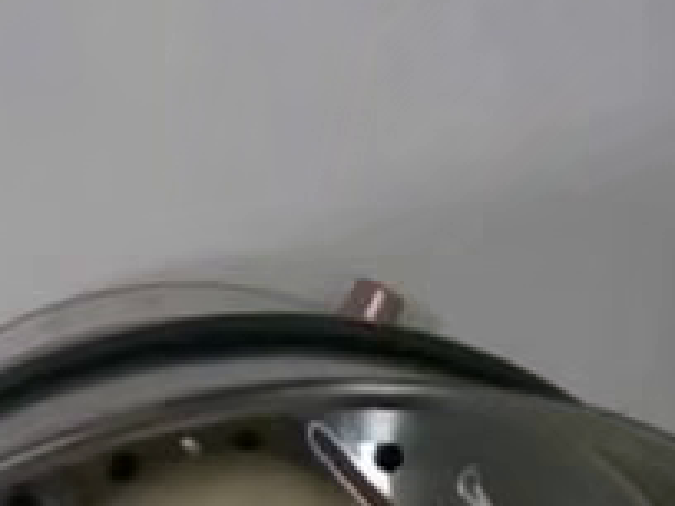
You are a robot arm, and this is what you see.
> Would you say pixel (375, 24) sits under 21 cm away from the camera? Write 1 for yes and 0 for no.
0
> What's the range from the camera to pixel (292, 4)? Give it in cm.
39.1 cm
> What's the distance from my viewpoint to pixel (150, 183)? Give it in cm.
37.9 cm
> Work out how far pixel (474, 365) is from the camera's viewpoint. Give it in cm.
19.4 cm
